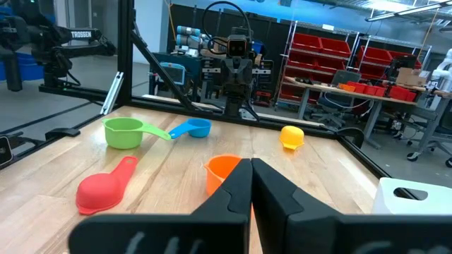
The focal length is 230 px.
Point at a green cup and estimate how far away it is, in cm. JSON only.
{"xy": [126, 141], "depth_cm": 46.5}
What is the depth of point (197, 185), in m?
0.401
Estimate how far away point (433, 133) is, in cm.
302.9
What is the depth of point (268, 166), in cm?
9.4
